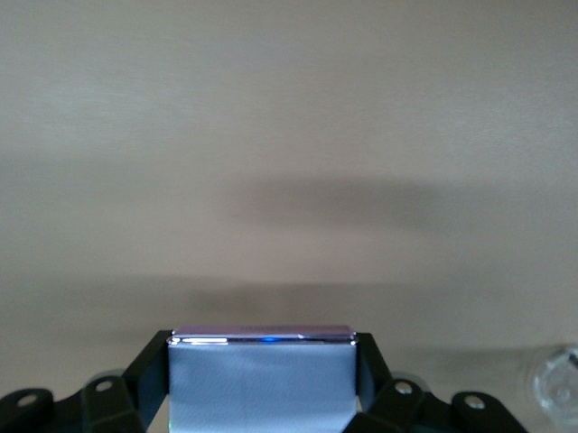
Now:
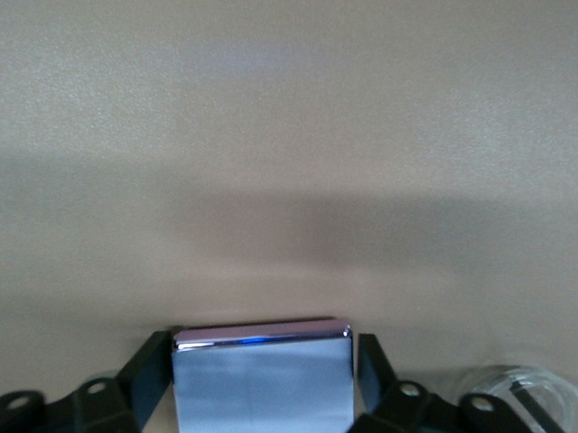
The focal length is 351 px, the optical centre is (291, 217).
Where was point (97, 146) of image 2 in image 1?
[315, 217]
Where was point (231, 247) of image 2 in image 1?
[393, 275]
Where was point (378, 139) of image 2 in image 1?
[486, 204]
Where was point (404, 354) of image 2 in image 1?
[498, 338]
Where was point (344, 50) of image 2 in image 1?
[467, 151]
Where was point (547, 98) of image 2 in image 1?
out of view
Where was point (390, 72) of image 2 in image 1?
[495, 163]
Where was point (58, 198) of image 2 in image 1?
[289, 250]
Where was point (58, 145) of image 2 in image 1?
[291, 217]
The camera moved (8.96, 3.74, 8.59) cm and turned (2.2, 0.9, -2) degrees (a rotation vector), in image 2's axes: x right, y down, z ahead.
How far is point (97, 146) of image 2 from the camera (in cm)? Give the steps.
Same point in image 1: (315, 217)
Lens distortion: small
Corrected for the turn = (315, 217) rotated by (-2.2, -0.9, 2) degrees = (309, 231)
Shift in x = 309 − 97 = 212 px
Pixels from centre = 309 − 291 = 18 px
Depth = (focal length × move right − pixels from centre × move ahead) ÷ shift = (351 × 8.96 − 18 × 8.59) ÷ 212 = (3144.96 − 154.62) ÷ 212 = 2990.34 ÷ 212 = 14.1 cm
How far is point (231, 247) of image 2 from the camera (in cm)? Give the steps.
Same point in image 1: (393, 275)
Lens distortion: small
Corrected for the turn = (393, 275) rotated by (-2.2, -0.9, 2) degrees = (385, 292)
Shift in x = 385 − 231 = 154 px
Pixels from centre = 385 − 291 = 94 px
Depth = (focal length × move right − pixels from centre × move ahead) ÷ shift = (351 × 8.96 − 94 × 8.59) ÷ 154 = (3144.96 − 807.46) ÷ 154 = 2337.5 ÷ 154 = 15.2 cm
